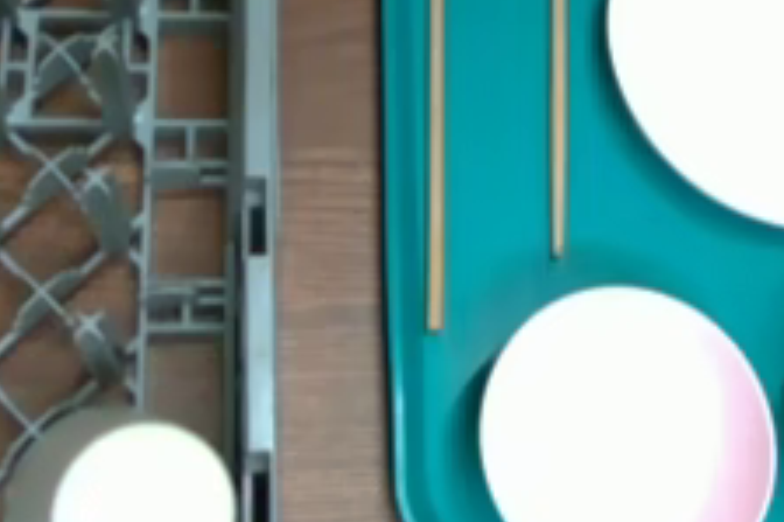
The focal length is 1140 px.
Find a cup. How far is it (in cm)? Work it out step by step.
Position in the image: (124, 488)
Edge pixels: (5, 511), (236, 511)
Span in pixels = 236 - 5 = 231 px
Physical span ≈ 7.6 cm
Depth = focal length * physical span / span in pixels = 1140 * 7.6 / 231 = 37.5 cm
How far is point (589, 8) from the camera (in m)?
0.565
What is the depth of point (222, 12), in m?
0.517
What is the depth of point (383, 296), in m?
0.498
